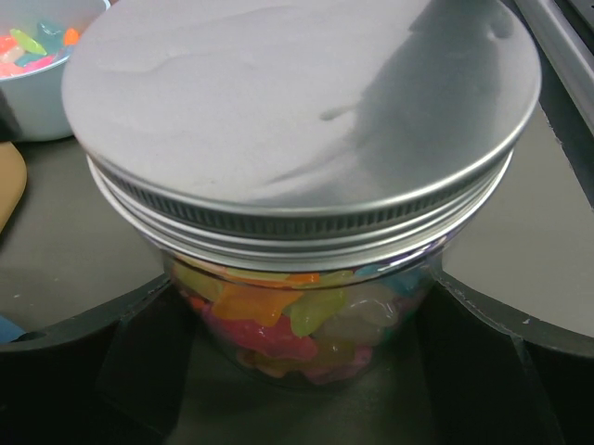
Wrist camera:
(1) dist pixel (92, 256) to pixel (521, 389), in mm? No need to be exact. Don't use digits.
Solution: one hundred sixty-five millimetres
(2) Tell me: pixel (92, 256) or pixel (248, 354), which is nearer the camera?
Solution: pixel (248, 354)
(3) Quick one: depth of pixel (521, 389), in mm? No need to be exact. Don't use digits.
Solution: sixty-eight millimetres
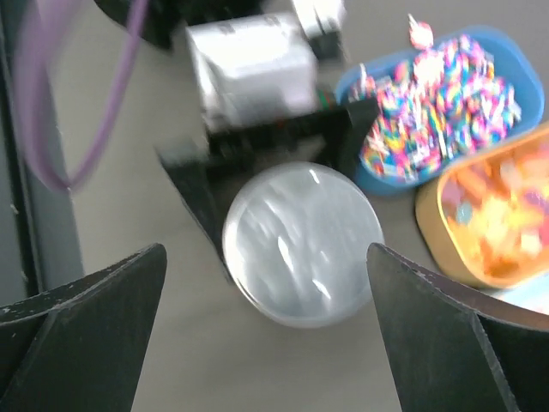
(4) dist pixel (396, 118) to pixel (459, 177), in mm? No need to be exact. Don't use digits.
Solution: seventy-three millimetres
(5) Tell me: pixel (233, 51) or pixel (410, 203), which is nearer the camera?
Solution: pixel (233, 51)
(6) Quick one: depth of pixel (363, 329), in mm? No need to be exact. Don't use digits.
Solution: two hundred sixty-nine millimetres
